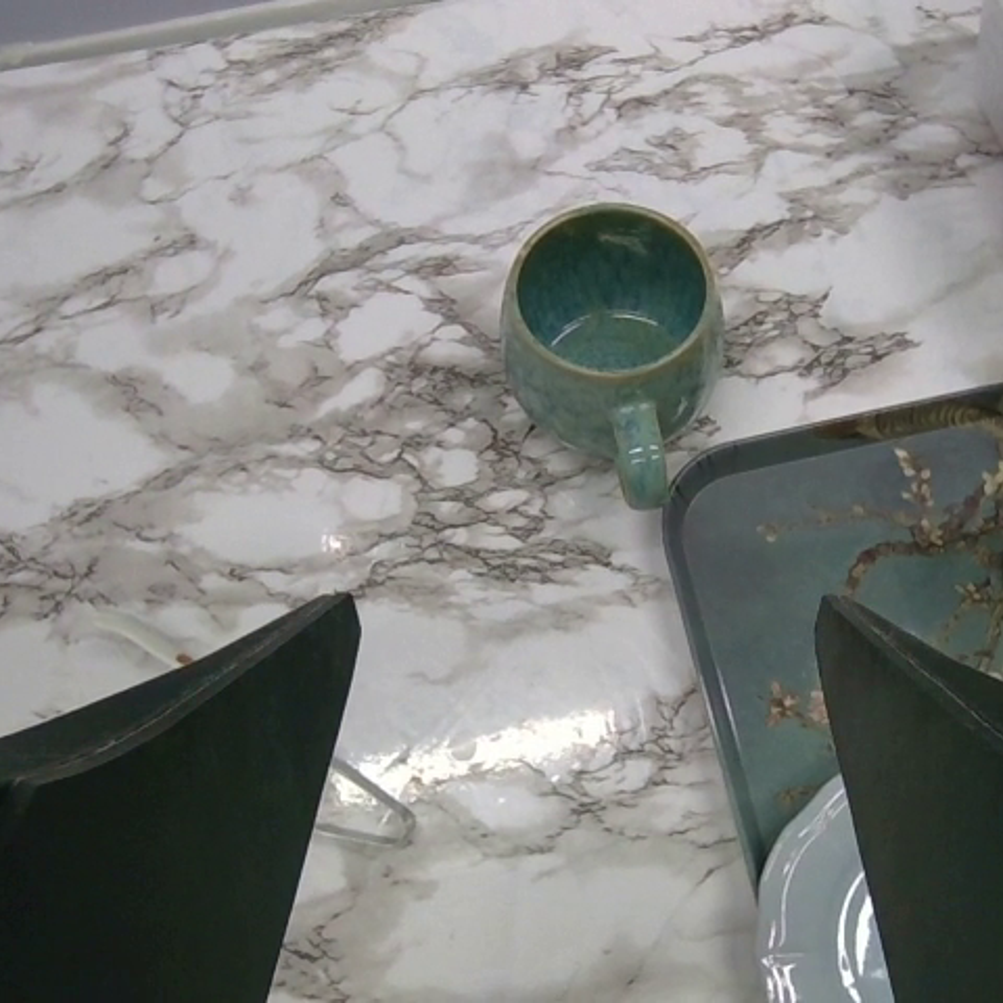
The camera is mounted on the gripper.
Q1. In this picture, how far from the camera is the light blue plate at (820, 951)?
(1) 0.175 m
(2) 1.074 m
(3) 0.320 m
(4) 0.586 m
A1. 3

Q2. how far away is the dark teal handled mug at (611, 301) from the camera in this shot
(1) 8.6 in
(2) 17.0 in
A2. 2

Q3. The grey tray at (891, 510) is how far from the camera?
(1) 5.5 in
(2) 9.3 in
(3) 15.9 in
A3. 3

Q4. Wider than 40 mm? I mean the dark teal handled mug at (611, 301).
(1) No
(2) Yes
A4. 2

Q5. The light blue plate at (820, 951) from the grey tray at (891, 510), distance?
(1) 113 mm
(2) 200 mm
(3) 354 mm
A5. 2

